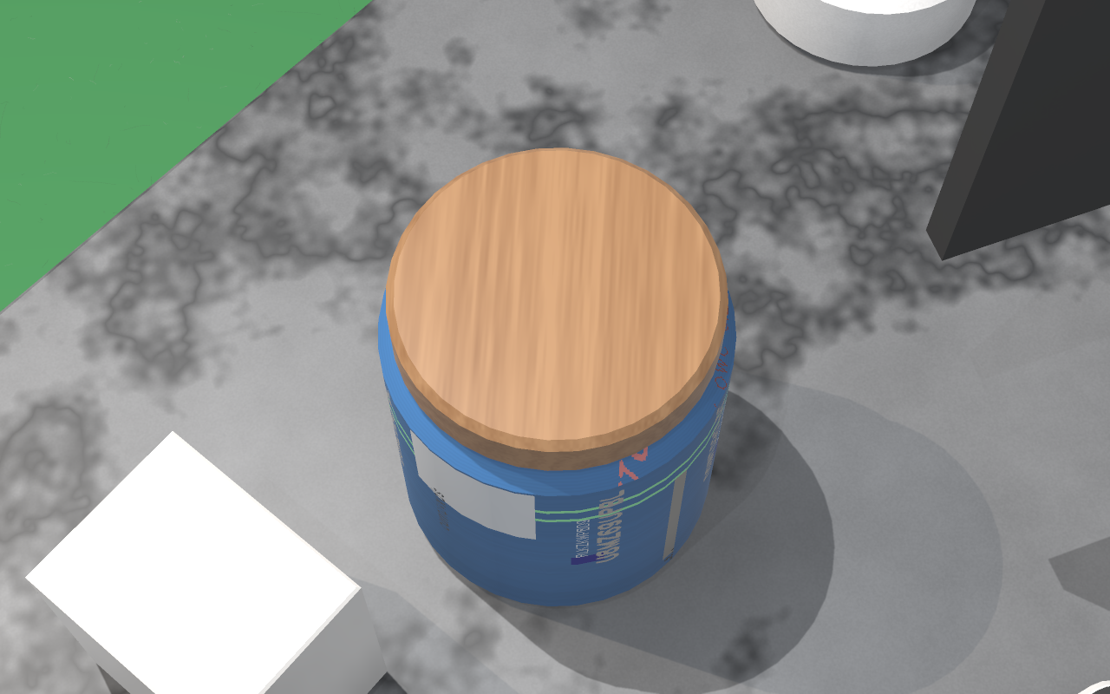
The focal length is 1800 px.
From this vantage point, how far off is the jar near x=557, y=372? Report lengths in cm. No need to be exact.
Somewhere near 40 cm.
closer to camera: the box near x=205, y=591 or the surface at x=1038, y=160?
Looks like the surface at x=1038, y=160.
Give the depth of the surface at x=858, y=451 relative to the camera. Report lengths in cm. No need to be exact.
Depth: 51 cm.
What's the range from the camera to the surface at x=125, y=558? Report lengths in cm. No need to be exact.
42 cm from the camera.
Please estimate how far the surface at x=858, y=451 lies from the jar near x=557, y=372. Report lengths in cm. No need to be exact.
Approximately 14 cm.
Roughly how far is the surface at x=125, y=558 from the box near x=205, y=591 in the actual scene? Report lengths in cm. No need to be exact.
2 cm or so.
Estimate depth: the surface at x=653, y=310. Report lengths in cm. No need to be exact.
41 cm from the camera.
